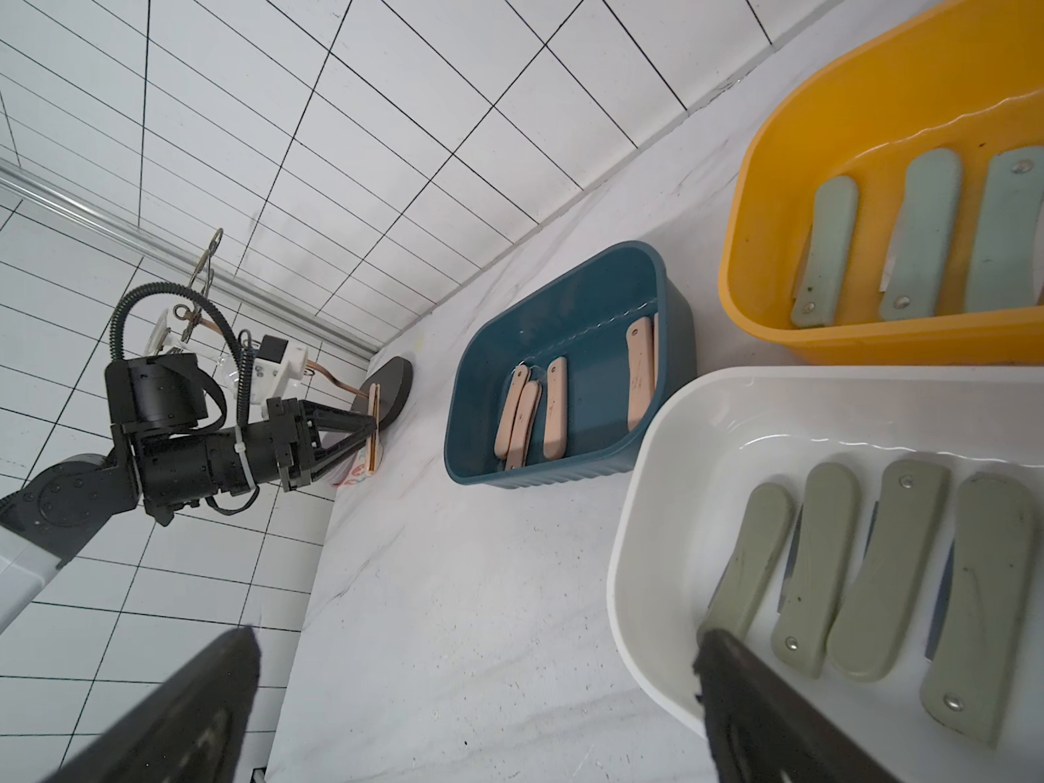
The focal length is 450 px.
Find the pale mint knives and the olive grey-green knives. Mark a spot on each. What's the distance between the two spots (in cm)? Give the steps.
Pale mint knives: pixel (926, 234), depth: about 23.6 cm
Olive grey-green knives: pixel (891, 565), depth: about 20.5 cm
Difference in the image plane: about 16.0 cm
Depth difference = 23.6 - 20.5 = 3.1 cm
Distance = sqrt(difference in the image plane^2 + depth difference^2) = sqrt(16.0^2 + 3.1^2) = 16.3 cm
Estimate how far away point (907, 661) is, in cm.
19.4
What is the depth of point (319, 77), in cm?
49.3
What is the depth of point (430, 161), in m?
0.562
